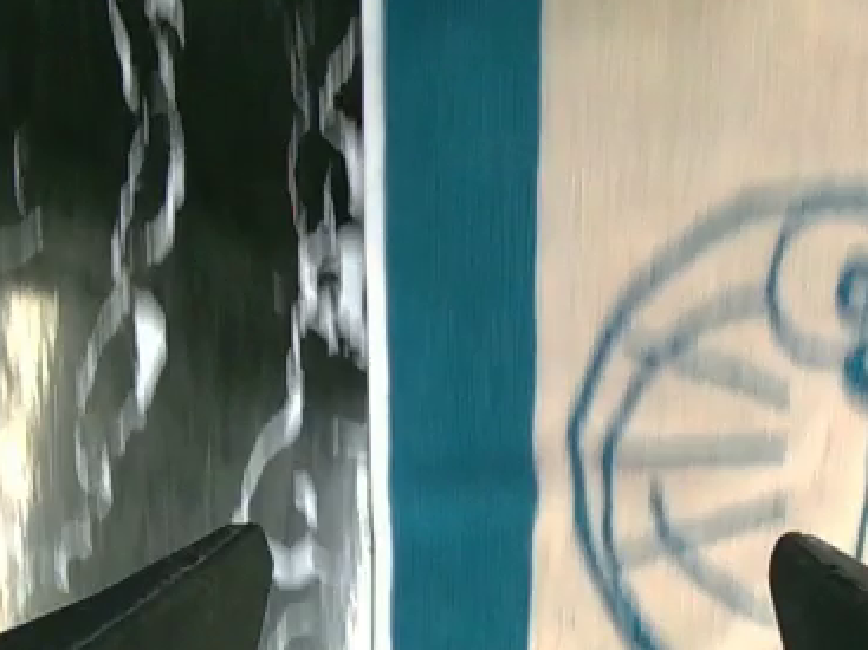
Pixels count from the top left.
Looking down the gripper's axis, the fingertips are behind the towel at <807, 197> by 7.0 in.
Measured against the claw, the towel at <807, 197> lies right.
